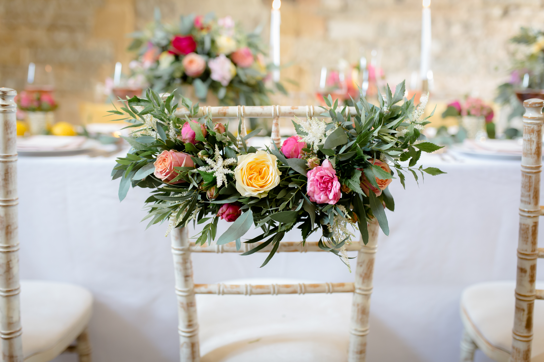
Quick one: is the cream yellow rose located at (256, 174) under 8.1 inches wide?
Yes.
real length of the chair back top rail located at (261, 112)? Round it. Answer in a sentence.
In the real world, the longest dimension of the chair back top rail located at (261, 112) is about 15 inches.
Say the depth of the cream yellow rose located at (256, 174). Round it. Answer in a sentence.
The estimated depth of the cream yellow rose located at (256, 174) from the camera is 43 inches.
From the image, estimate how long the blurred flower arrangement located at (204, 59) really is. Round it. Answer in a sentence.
Taking its longest dimension, the blurred flower arrangement located at (204, 59) measures about 22 inches.
